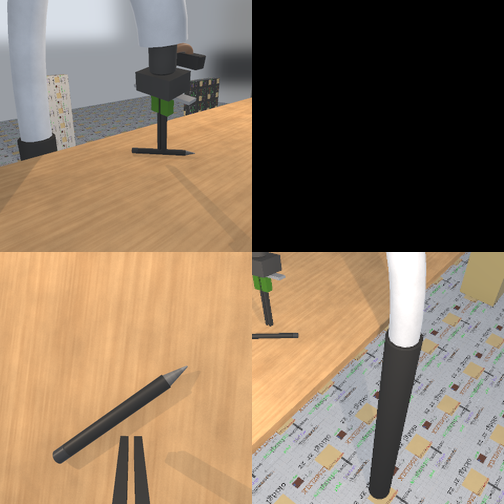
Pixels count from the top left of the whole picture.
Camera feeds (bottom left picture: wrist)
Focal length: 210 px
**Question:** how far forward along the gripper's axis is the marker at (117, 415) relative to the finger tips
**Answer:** 1.3 cm

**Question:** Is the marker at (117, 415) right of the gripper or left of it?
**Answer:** left

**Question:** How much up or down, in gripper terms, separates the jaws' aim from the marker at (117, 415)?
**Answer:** up: 1.5 cm

